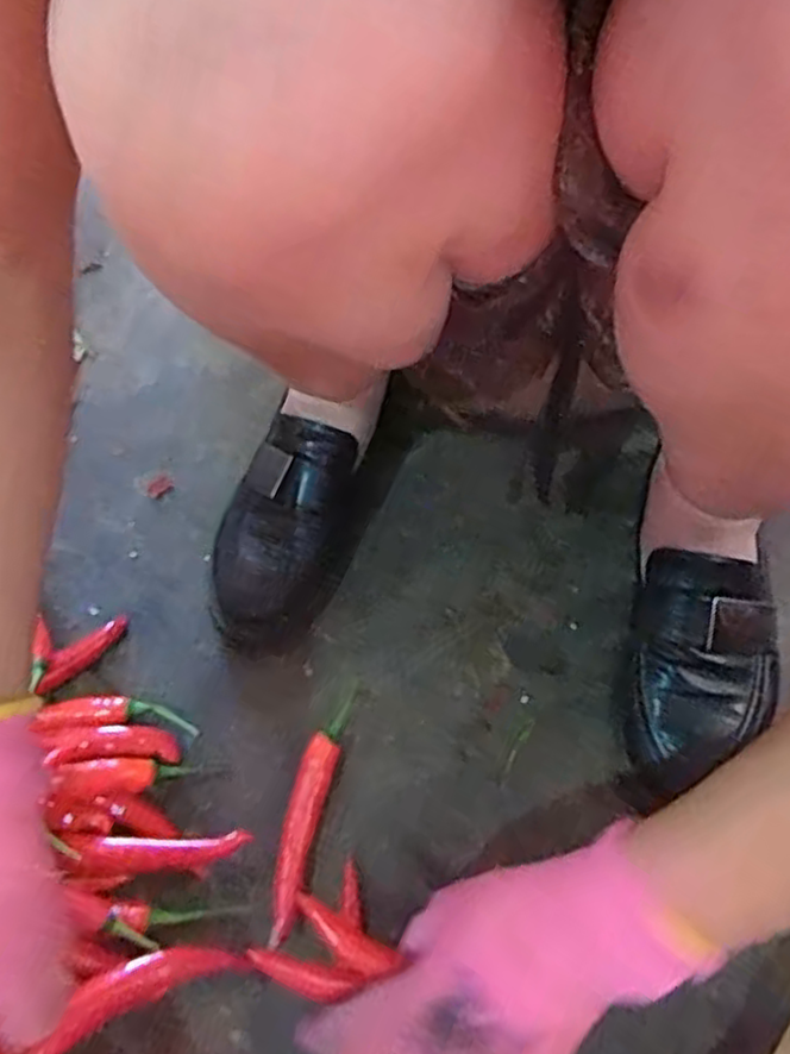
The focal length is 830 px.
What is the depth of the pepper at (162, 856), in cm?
46.8
